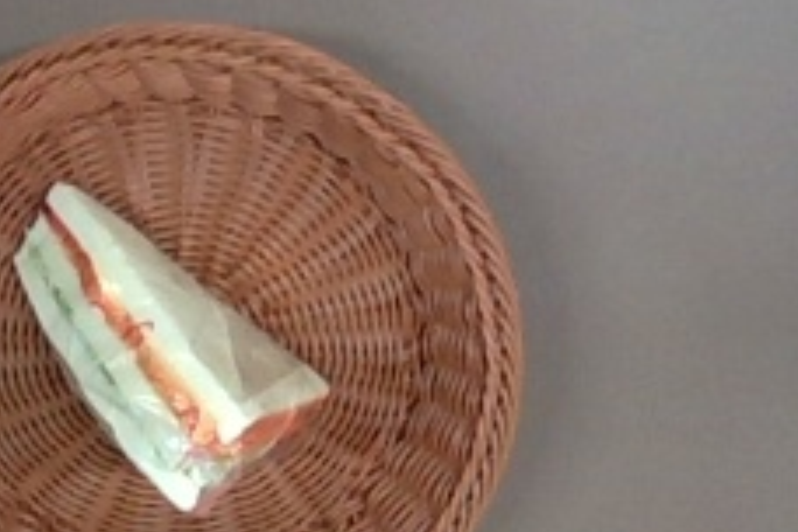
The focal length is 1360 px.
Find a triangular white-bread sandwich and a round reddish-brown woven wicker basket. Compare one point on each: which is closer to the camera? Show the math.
Triangular white-bread sandwich: at (187, 383), depth ≈ 52.0 cm
Round reddish-brown woven wicker basket: at (250, 152), depth ≈ 60.0 cm
Depths: 52.0 < 60.0
Closer: triangular white-bread sandwich
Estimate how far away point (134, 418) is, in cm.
52.8
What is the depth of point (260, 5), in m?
0.604
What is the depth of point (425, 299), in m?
0.605
